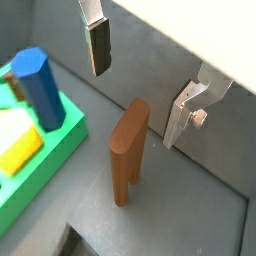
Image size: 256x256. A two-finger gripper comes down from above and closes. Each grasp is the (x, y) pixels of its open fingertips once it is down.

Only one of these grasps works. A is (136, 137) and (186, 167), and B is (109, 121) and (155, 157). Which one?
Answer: B

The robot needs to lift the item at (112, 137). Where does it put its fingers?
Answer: [[126, 107], [132, 185]]

